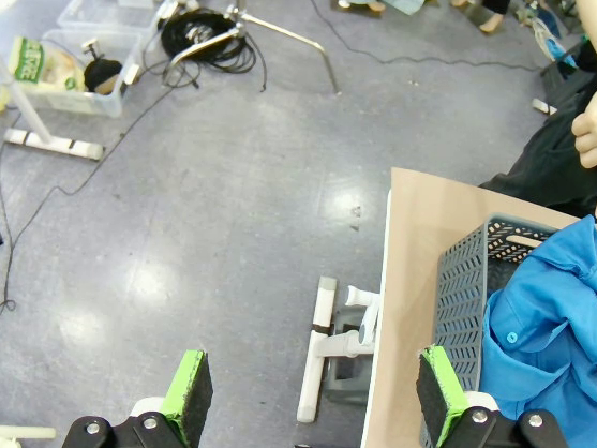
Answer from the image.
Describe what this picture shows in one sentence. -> Two dark gripper jaws with bright green pads are seen from above, beside a table holding a grey basket with blue fabric in it, with a shiny grey floor, cables and clear plastic bins beyond.
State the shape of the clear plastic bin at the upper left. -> Rectangular, with an open top
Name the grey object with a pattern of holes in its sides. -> A plastic basket
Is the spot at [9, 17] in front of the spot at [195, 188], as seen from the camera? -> No.
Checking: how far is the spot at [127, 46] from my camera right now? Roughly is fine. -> 1.5 meters.
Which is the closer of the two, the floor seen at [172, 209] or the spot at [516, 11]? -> The floor seen at [172, 209].
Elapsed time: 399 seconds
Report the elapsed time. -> 399 seconds
